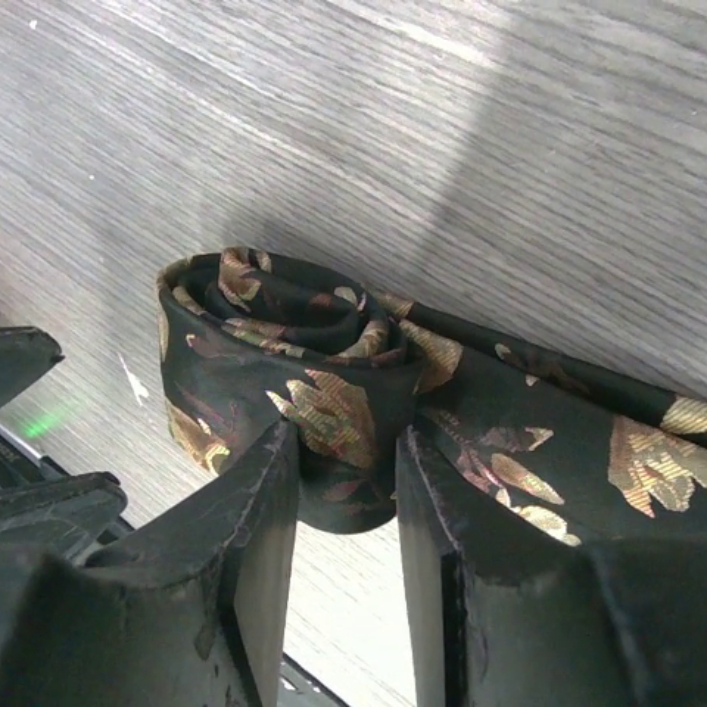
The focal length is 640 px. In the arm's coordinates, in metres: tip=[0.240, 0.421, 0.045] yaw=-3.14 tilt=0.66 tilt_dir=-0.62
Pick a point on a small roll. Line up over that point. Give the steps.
Small roll: pixel (280, 355)
Where the gripper would land: (346, 438)
Offset right in the image ≈ -0.011 m
Offset up in the image ≈ 0.023 m
Image right, in the arm's axes = (cos(yaw), sin(yaw)) = (cos(-3.14), sin(-3.14)) = (-1.000, -0.002)
Image up, in the arm's axes = (-sin(yaw), cos(yaw)) = (0.002, -1.000)
Move = offset right × image right + offset up × image up = -0.011 × (-1.000, -0.002) + 0.023 × (0.002, -1.000) = (0.011, -0.023) m
Goal = tip + move = (0.240, 0.421) + (0.011, -0.023) = (0.251, 0.398) m
Distance to move = √(0.011² + (-0.023)²) = 0.025 m
Lined up before the move (within 0.02 m)? 0.025 ≥ 0.02, so no
